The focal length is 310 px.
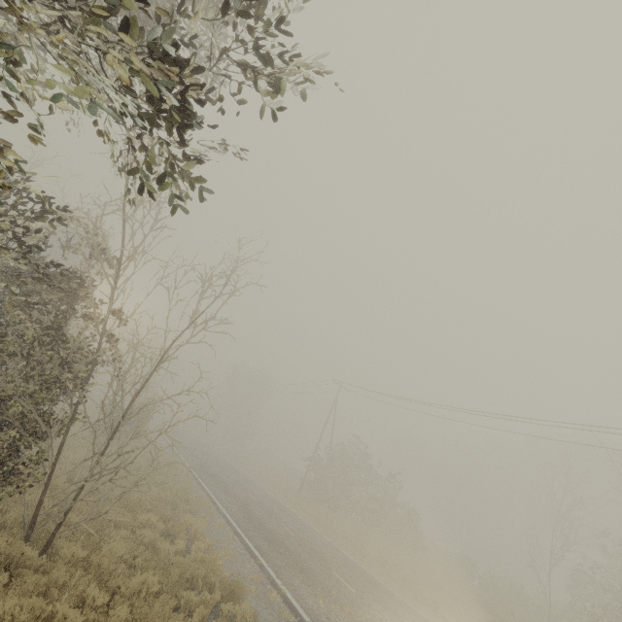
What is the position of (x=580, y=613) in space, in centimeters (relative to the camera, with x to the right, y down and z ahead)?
(1565, 1757, 1805)

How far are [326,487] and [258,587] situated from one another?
20.4 metres

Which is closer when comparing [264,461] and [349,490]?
[349,490]

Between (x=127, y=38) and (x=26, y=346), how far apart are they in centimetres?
820

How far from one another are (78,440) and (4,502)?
30.4 ft

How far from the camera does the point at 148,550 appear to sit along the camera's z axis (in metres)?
9.60

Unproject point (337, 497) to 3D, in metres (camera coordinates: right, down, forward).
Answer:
(2.50, 17.40, 29.08)

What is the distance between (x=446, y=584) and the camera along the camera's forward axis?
18.5 m

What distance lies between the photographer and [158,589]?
7.79 metres

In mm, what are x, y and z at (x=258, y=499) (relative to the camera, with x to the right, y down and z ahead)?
(-3640, 12925, 21375)

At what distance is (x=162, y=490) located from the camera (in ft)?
49.9

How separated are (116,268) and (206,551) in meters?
10.3

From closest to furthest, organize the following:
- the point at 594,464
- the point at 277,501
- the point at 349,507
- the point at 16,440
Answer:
the point at 16,440 → the point at 277,501 → the point at 349,507 → the point at 594,464

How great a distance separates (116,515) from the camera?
10.4m

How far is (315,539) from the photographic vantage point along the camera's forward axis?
17.4 m

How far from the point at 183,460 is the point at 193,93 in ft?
91.0

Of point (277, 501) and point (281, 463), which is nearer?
point (277, 501)

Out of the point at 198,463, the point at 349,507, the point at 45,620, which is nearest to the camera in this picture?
the point at 45,620

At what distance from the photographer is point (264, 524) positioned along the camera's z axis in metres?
16.3

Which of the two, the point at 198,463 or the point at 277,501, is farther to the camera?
the point at 198,463

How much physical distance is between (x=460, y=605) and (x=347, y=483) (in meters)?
12.7

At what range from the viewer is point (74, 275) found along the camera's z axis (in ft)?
26.7

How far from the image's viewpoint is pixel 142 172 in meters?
3.04
